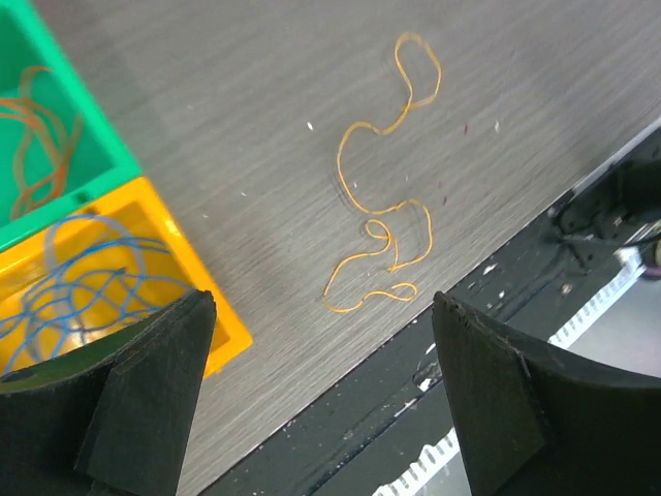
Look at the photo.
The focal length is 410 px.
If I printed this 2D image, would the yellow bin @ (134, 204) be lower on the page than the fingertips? No.
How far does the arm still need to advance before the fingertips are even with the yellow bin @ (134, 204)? Estimated 3.5 inches.
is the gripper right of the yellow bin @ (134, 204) Yes
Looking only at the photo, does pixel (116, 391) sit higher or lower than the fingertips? In the photo, pixel (116, 391) appears lower than the fingertips.
